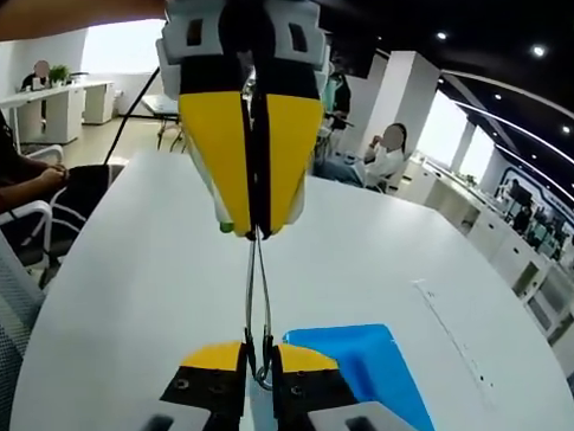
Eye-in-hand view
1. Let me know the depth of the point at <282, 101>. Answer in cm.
8.0
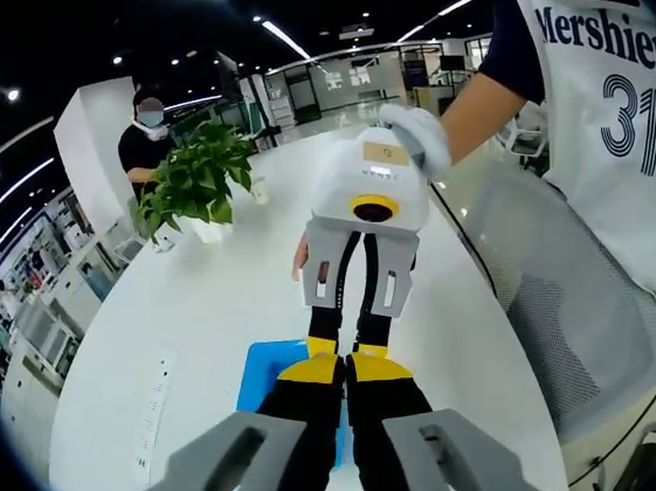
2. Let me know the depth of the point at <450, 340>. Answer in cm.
28.3
